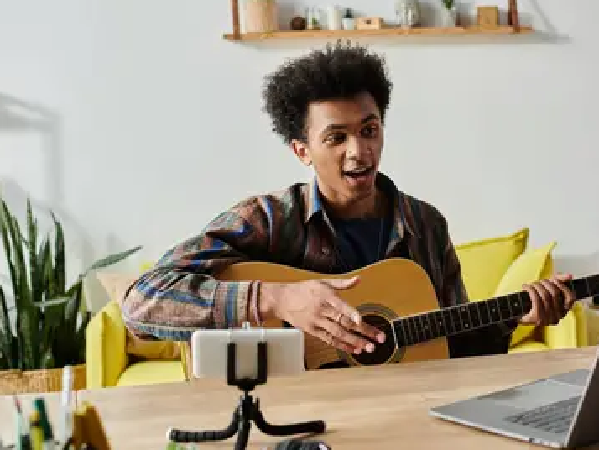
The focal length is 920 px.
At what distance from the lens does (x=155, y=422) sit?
4.03 ft

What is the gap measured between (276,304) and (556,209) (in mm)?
2411

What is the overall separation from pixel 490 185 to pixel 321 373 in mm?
2462

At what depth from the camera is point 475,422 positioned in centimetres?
116

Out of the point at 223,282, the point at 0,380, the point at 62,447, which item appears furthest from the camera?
the point at 0,380

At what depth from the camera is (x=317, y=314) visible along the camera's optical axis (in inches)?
63.9

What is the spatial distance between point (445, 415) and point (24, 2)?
299 centimetres

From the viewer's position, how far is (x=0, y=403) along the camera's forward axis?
53.7 inches

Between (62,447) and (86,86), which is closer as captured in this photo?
(62,447)

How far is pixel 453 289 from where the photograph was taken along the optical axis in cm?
217

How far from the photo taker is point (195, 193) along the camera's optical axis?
3.74 m

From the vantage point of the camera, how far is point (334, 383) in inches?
55.6

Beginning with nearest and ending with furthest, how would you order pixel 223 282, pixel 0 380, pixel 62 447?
pixel 62 447 → pixel 223 282 → pixel 0 380

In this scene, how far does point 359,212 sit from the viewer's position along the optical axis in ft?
6.89

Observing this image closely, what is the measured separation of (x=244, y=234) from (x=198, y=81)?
1853mm

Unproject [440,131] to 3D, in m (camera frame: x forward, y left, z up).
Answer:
(3.76, -0.58, 0.38)

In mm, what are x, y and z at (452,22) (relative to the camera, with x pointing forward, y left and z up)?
(3648, -610, 809)

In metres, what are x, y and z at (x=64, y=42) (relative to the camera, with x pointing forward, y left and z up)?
(3.69, 0.92, 0.72)

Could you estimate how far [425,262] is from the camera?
6.84 ft

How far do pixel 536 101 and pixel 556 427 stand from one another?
2834 mm

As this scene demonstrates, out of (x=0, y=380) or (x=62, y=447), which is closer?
(x=62, y=447)

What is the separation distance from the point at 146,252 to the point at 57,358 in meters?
0.53

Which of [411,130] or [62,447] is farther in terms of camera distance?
[411,130]
